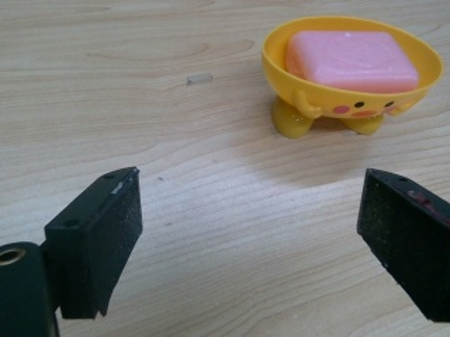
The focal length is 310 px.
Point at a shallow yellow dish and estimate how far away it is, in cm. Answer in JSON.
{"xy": [308, 100], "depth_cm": 18.4}
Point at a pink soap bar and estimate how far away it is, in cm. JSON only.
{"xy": [356, 61], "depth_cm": 19.2}
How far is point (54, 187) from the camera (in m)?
0.18
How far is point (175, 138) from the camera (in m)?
0.21
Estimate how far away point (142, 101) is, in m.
0.22
